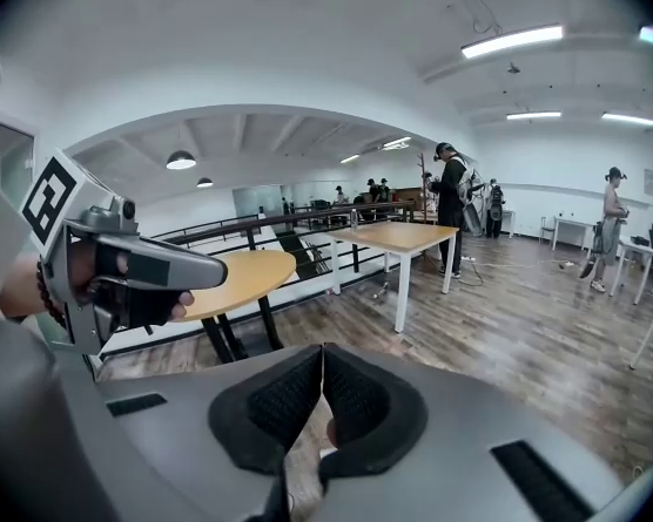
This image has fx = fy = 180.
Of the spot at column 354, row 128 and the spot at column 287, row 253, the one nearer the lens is the spot at column 287, row 253.
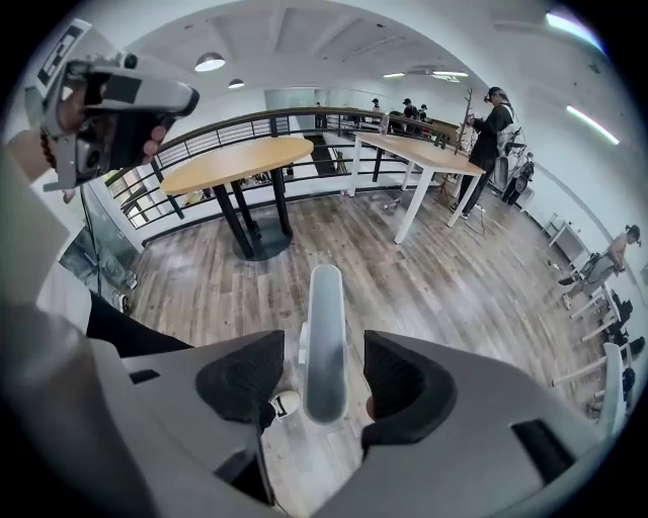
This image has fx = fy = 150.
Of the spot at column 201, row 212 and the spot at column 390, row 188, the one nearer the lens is the spot at column 201, row 212.
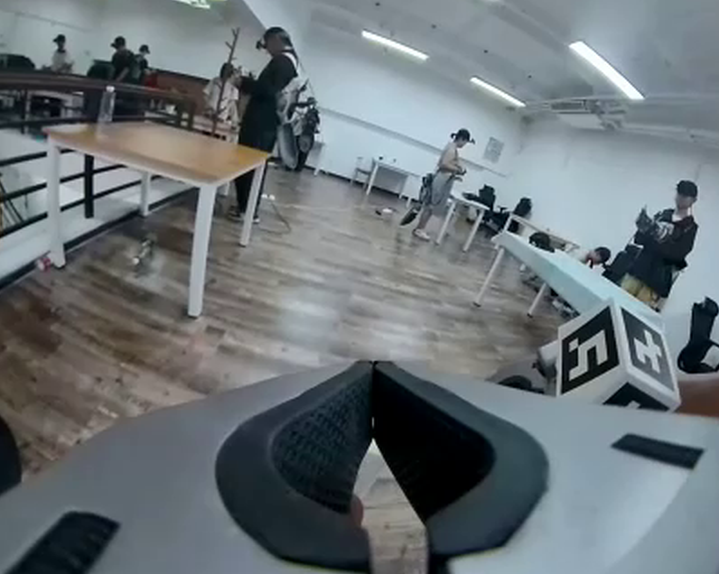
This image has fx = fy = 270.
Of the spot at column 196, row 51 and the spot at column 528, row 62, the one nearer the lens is the spot at column 528, row 62.
